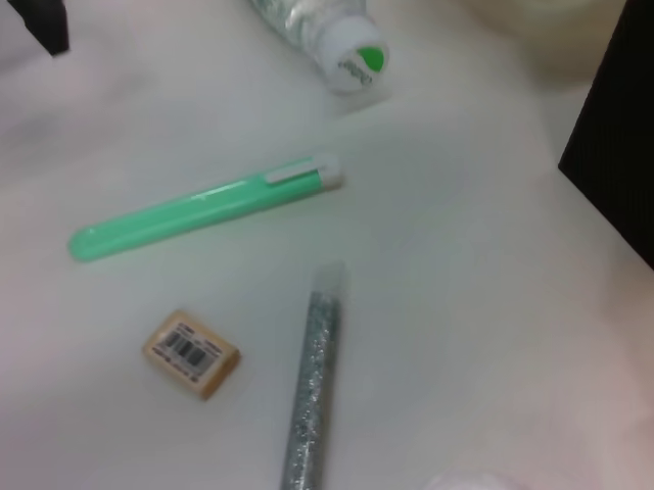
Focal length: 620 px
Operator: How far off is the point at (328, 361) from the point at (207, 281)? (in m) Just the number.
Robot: 0.066
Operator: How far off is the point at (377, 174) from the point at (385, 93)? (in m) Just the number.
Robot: 0.052
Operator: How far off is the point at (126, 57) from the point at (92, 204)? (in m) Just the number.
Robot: 0.098
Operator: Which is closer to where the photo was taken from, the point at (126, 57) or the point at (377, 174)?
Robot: point at (377, 174)
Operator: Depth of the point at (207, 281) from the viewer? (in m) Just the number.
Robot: 0.271
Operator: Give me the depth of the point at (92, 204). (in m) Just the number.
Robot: 0.295
